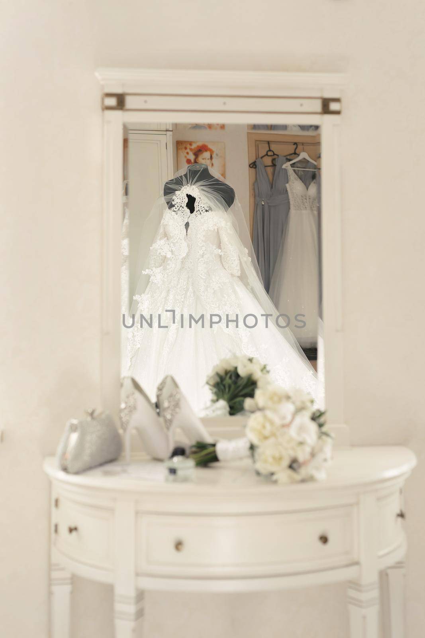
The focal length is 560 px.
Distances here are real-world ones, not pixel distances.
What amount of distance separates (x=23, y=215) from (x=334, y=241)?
1.09 m

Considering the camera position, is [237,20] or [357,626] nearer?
[357,626]

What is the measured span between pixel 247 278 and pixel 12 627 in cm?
143

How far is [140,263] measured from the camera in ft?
6.22

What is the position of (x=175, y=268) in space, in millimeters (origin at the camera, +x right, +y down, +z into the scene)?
(-125, -173, 1894)

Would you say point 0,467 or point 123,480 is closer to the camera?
point 123,480

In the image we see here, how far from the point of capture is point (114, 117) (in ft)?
6.27

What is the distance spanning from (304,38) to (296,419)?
1388mm

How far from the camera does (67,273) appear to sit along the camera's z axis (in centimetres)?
192

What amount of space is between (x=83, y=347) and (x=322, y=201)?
3.21ft

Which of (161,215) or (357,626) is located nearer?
(357,626)

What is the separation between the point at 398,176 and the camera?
202cm

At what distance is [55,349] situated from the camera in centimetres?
191

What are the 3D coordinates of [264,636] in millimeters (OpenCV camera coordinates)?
(184, 1115, 1957)

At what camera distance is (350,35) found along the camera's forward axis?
6.63 feet

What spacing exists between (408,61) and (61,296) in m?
1.51

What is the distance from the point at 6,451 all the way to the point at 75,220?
823 millimetres

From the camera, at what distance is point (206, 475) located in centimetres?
155

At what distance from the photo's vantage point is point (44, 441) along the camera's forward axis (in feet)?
6.22

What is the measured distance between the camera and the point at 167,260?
189 centimetres

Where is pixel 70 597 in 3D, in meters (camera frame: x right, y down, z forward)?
(-0.47, 0.92, 1.83)
